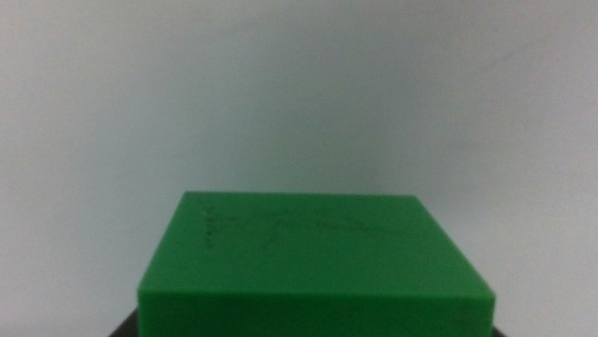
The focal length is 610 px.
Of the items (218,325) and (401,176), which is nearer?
(218,325)

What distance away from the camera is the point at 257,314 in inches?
3.47

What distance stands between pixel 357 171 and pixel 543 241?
0.057 metres

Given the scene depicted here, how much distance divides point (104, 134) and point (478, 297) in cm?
11.4

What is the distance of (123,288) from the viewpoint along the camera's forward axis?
0.177 m

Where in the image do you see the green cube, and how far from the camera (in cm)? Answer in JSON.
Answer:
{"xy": [315, 320], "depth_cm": 8.9}

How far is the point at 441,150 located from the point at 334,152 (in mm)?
29

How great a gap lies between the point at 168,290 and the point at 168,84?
89mm

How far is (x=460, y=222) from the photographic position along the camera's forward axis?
0.578ft

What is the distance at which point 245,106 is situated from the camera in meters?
0.167

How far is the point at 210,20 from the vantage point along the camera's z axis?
0.533 feet

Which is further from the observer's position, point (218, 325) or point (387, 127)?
point (387, 127)

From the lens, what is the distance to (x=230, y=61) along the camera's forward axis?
0.165 metres

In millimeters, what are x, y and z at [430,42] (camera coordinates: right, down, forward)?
(35, -33, 166)

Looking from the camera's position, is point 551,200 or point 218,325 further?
point 551,200

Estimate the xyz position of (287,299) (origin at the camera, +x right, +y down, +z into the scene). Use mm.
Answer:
(-2, 19, 88)

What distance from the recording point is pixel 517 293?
7.12 inches

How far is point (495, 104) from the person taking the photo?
17.0 centimetres
